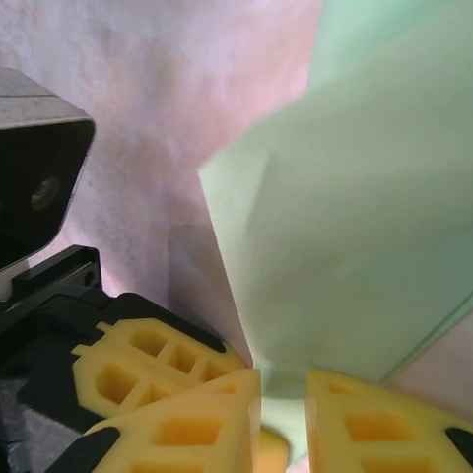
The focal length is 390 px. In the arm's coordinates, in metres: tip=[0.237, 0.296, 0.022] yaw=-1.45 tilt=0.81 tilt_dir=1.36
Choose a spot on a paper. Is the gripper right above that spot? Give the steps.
Paper: at (410, 197)
Going straight down, the gripper lands at: (307, 373)
Offset right in the image ≈ 0.024 m
Offset up in the image ≈ 0.046 m
Image right, in the arm's axes = (cos(yaw), sin(yaw)) = (cos(-1.45), sin(-1.45)) = (0.121, -0.993)
Image up, in the arm's axes = (-sin(yaw), cos(yaw)) = (0.993, 0.121)
Move = offset right × image right + offset up × image up = 0.024 × (0.121, -0.993) + 0.046 × (0.993, 0.121) = (0.049, -0.018) m
Target = tip + move = (0.237, 0.296) + (0.049, -0.018) = (0.286, 0.278) m
Distance to move = √(0.049² + (-0.018)²) = 0.052 m
Lined up (within 0.02 m)? 0.052 ≥ 0.02, so no
